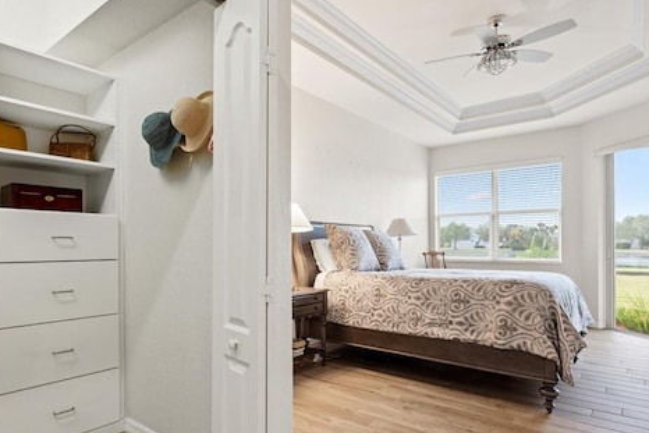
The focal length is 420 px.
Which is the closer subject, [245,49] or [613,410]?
[245,49]

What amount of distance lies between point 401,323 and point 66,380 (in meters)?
2.42

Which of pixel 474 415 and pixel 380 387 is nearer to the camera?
pixel 474 415

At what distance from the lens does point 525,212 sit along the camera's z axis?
21.3ft

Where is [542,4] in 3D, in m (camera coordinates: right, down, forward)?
(1.63, -1.60, 3.49)

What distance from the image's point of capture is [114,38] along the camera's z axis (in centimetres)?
235

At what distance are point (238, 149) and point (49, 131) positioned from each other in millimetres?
1730

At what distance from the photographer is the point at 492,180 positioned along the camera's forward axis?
6758 millimetres

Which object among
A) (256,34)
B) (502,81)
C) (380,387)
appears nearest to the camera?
(256,34)

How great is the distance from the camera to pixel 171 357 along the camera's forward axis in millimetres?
2024

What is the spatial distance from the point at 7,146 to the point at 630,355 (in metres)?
5.42

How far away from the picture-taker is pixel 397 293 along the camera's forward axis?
3.49m

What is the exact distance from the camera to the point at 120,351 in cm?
229

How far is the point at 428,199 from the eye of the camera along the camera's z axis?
23.5ft

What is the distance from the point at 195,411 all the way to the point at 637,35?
446cm

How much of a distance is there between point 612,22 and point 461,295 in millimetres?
2574

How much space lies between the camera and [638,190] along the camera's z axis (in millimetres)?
5383

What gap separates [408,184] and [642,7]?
11.3ft

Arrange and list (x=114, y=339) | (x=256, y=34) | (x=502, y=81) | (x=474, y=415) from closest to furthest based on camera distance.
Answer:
(x=256, y=34)
(x=114, y=339)
(x=474, y=415)
(x=502, y=81)

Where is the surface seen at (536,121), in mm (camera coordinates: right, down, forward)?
(2717, -1207, 5843)

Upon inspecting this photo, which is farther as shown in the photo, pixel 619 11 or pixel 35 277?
pixel 619 11

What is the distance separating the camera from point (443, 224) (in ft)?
23.4

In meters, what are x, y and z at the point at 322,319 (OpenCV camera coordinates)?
(-0.03, 0.93, 3.71)
